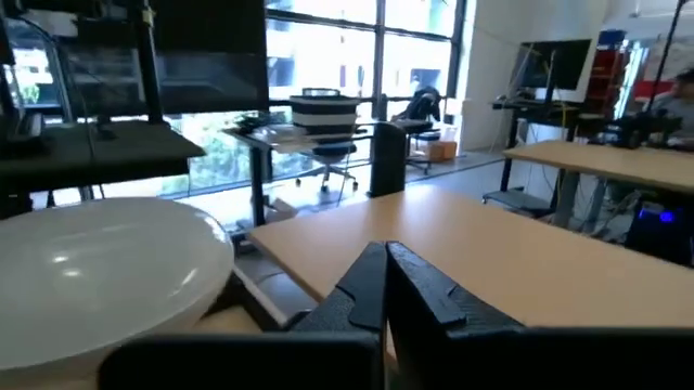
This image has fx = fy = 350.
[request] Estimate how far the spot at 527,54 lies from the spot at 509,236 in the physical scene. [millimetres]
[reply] 2404 mm
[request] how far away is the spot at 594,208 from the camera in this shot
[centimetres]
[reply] 253.3 cm
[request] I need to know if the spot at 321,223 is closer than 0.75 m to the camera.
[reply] nope
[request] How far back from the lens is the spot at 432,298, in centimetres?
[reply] 6.8 cm
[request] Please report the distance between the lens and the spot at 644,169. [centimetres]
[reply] 179.3 cm
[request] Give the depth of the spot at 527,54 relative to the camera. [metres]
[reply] 2.747 m
